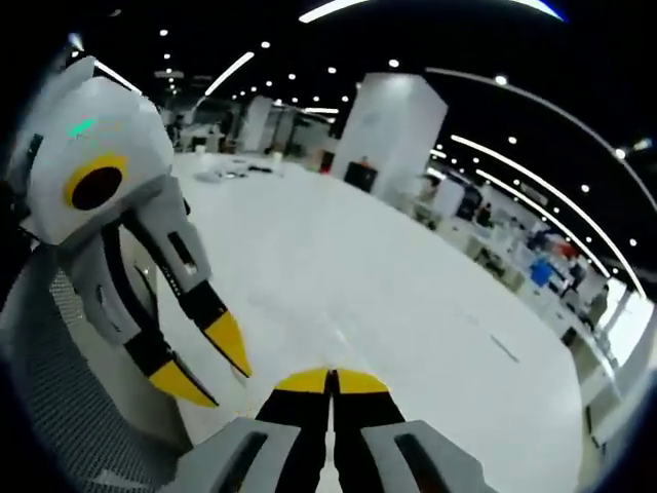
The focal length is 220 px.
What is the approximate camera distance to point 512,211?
424.4cm

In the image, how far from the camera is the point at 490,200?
4.566 metres

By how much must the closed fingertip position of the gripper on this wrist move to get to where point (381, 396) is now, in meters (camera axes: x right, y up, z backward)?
(0.011, -0.002, 0.049)

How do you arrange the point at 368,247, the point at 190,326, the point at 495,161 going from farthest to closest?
the point at 495,161, the point at 368,247, the point at 190,326

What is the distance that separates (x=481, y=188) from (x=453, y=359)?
6225 mm

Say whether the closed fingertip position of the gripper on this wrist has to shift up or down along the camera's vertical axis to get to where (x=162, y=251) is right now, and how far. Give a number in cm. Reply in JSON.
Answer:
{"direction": "up", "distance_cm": 6.2}

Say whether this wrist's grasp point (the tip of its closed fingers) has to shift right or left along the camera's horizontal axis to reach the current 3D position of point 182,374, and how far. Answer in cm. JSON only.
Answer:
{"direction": "left", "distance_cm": 10.1}

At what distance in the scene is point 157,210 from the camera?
0.284 feet

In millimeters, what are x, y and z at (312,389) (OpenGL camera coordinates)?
(-7, -55, -83)

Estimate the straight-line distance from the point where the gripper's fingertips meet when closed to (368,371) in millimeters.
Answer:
158

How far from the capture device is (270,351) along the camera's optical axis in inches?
9.33

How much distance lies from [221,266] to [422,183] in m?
2.641

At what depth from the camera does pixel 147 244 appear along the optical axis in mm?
88

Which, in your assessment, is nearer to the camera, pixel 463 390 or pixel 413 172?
pixel 463 390

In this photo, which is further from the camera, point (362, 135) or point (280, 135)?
point (280, 135)

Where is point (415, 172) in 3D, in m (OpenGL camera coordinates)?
(1.249, 1.326, -2.782)

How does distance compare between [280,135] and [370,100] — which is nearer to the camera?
[370,100]

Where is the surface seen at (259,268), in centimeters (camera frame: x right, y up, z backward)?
(-12.3, -0.9, -36.8)

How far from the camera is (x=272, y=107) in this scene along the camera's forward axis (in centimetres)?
440.1

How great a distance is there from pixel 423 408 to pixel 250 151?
593.8 centimetres

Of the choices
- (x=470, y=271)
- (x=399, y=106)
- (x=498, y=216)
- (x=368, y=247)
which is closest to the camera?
(x=368, y=247)

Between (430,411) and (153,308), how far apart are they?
39.0cm

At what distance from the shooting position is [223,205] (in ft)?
1.785

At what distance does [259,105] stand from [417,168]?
14.134ft

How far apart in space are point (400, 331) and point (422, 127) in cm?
312.0

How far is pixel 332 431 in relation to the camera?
172 mm

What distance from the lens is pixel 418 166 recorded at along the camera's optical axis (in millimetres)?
2770
